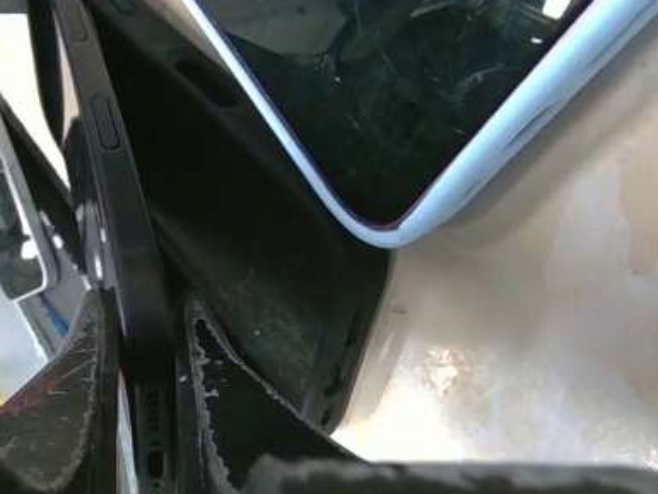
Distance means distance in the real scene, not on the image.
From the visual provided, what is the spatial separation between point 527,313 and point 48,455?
0.07m

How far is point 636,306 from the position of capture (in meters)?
0.10

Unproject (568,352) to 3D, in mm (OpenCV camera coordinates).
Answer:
(32, 15, 112)

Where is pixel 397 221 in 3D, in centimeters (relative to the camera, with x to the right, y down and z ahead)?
(0.9, -0.4, 11.2)

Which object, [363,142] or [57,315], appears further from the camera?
[57,315]

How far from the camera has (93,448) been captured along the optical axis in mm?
75

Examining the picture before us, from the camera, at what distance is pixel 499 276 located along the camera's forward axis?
117 mm

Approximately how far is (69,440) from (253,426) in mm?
20

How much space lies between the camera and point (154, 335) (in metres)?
0.11

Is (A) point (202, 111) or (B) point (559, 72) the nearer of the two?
(B) point (559, 72)

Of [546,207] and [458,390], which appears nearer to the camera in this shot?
[546,207]

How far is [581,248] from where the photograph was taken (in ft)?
0.34

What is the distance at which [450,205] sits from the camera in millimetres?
104

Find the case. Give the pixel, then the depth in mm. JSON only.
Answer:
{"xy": [274, 284], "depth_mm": 145}

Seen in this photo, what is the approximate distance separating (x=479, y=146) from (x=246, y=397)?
0.04 m

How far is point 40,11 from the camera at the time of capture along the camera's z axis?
209mm

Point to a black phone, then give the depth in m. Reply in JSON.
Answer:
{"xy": [111, 182], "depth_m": 0.128}

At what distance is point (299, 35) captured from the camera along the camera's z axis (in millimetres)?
113
